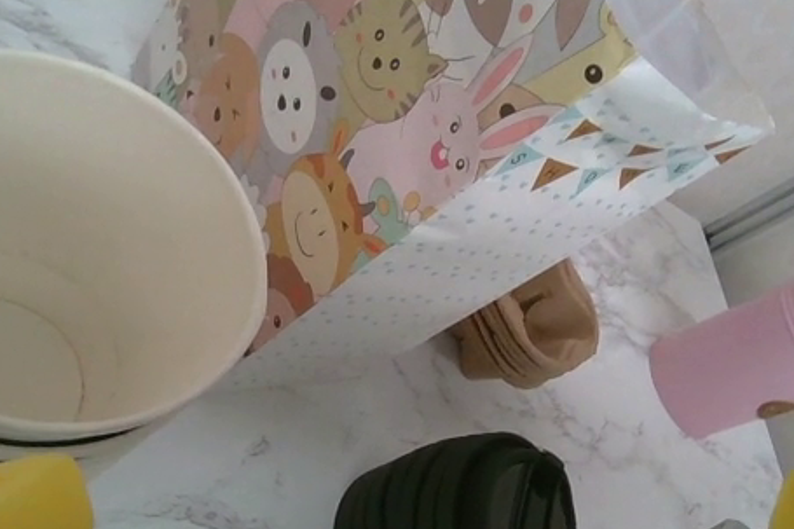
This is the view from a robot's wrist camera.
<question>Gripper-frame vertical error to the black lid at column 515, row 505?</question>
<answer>It's 17.3 cm down in the gripper's frame.</answer>
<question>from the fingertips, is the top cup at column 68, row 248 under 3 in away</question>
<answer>No</answer>
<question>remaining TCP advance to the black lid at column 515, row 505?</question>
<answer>Looks like 15.9 cm.</answer>
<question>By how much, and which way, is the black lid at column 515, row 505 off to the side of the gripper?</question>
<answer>Estimate: 3.8 cm to the right.</answer>
